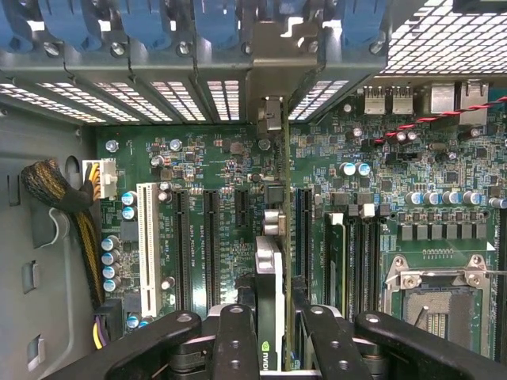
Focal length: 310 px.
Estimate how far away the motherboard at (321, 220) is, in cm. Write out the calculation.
Actual size ≈ 27.5 cm
Edges: (101, 207), (498, 231)
Size in pixels = √((498 − 101)² + (231 − 207)²) = 398 px
Distance = focal length × actual size / size in pixels = 310 × 27.5 / 398 = 21.4 cm
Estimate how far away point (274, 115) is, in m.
0.14
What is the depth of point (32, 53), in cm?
9.5
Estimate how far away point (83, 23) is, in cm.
8.4
